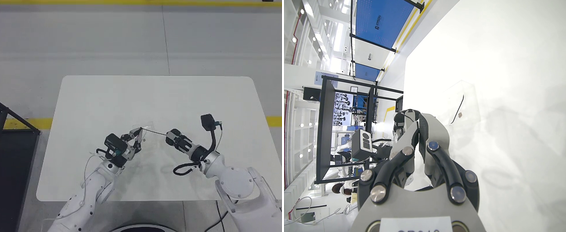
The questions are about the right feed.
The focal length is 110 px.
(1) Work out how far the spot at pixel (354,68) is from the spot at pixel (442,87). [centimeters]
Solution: approx 491.3 cm
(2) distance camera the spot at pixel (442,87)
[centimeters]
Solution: I'd say 36.3 cm.
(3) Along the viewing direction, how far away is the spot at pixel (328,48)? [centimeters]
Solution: About 389.8 cm from the camera.
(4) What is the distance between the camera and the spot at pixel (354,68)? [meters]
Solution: That's 4.030 m.
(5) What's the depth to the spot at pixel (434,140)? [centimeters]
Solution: I'd estimate 9.0 cm.
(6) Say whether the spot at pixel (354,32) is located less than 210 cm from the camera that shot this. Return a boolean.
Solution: false
